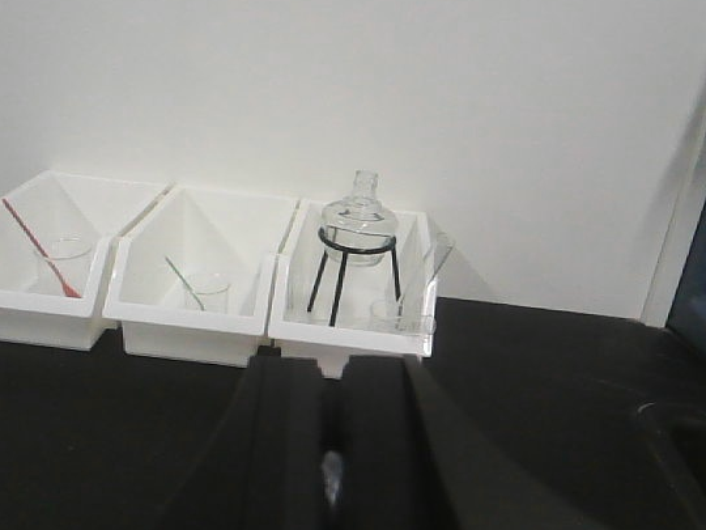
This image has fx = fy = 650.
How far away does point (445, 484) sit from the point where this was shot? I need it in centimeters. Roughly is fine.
8
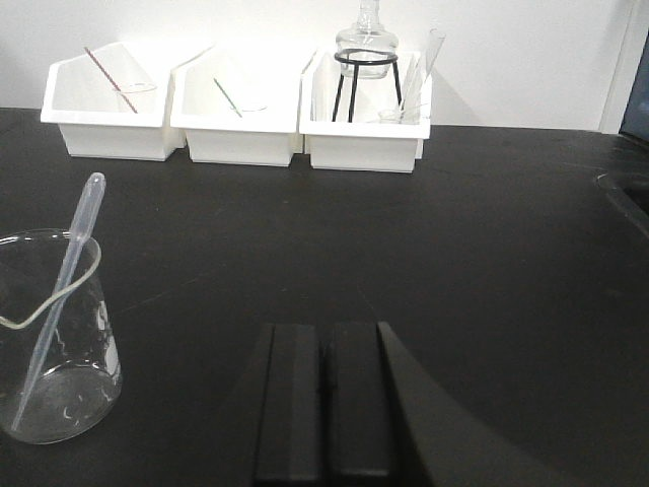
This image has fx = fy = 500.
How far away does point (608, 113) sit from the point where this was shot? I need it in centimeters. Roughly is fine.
77
